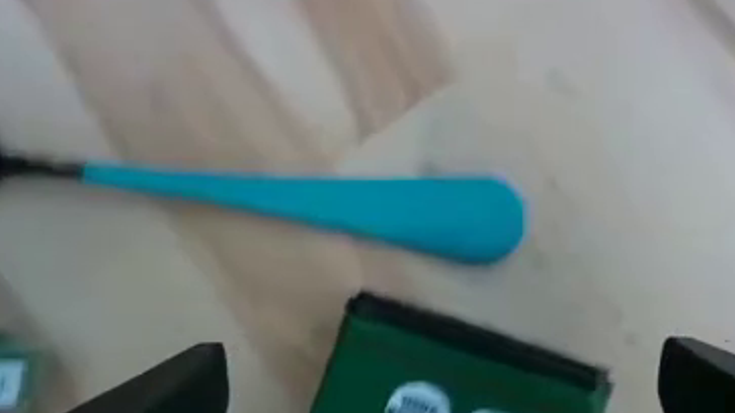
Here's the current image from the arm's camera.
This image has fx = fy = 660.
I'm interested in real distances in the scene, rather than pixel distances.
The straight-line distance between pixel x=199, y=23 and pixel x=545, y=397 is 13 cm.
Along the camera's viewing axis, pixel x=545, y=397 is 13 cm out.
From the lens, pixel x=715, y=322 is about 15 cm away.
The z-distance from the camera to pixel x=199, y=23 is 18 cm.
